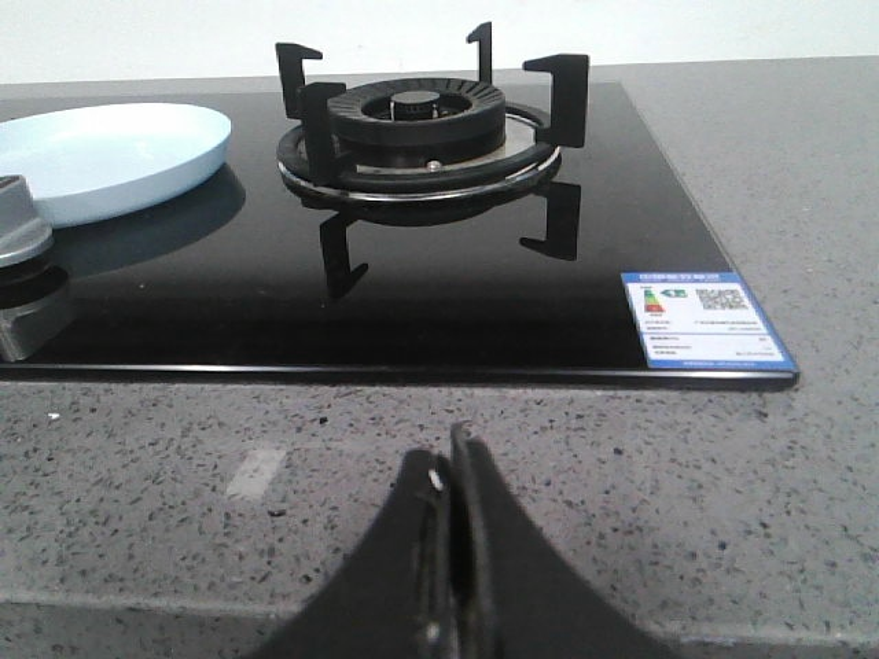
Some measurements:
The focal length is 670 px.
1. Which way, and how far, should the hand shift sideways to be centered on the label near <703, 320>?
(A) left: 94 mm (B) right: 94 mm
B
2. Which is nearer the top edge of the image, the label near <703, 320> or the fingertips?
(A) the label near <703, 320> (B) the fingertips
A
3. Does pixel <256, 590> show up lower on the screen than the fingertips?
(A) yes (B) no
A
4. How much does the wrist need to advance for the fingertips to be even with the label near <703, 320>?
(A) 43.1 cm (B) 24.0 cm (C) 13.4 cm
C
